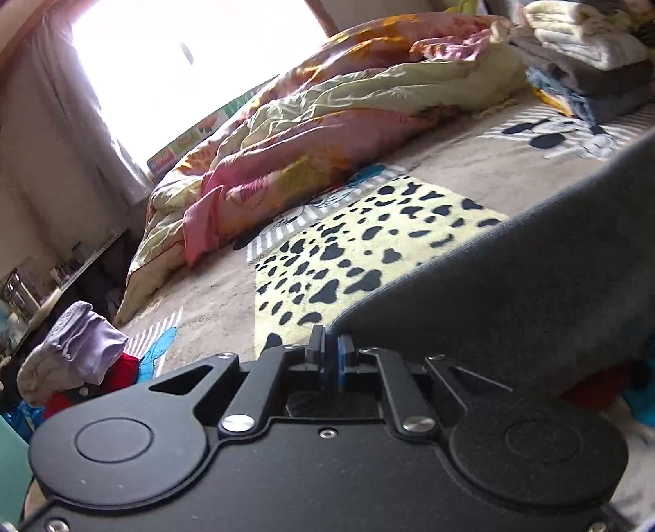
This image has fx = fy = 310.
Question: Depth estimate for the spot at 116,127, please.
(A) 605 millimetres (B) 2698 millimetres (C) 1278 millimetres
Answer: C

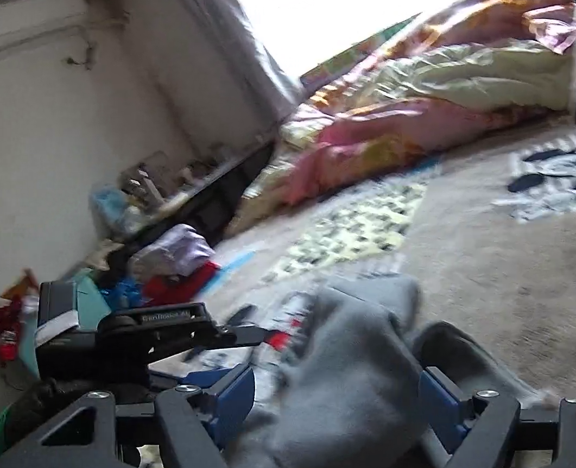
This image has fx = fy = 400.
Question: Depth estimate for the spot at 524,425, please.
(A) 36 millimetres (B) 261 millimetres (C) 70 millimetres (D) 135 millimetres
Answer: C

